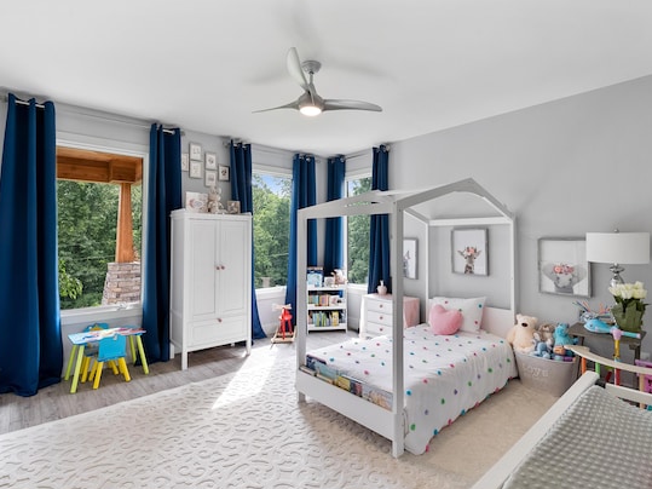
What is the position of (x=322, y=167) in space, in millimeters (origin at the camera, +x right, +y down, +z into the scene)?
(-55, -1271, 5861)

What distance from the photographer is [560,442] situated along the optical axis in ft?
4.00

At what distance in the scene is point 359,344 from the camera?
3.24m

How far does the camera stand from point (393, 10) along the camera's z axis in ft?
6.86

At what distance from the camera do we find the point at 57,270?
11.7 ft

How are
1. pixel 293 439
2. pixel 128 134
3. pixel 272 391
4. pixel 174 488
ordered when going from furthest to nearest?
pixel 128 134 → pixel 272 391 → pixel 293 439 → pixel 174 488

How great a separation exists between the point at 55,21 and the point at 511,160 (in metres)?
3.96

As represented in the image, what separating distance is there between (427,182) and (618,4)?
2635 mm

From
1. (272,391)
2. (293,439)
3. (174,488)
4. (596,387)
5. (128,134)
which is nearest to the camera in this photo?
(596,387)

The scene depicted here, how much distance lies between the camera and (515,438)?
244 centimetres

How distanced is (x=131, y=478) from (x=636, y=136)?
4.51m

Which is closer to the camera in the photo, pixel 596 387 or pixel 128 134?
pixel 596 387

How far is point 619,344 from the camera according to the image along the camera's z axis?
271 centimetres

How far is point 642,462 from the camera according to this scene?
1.14 metres

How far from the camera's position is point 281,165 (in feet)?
17.8

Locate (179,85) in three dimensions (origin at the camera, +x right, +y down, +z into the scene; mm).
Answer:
(-1290, -1405, 3179)

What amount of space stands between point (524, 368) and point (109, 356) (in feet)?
13.0

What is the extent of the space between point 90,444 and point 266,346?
2.29 m

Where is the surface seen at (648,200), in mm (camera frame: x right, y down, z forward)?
(2670, -365, 2823)

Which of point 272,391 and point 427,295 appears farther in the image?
point 427,295

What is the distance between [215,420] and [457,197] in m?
3.40

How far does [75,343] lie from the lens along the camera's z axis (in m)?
3.38

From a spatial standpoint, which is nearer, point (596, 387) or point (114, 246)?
point (596, 387)
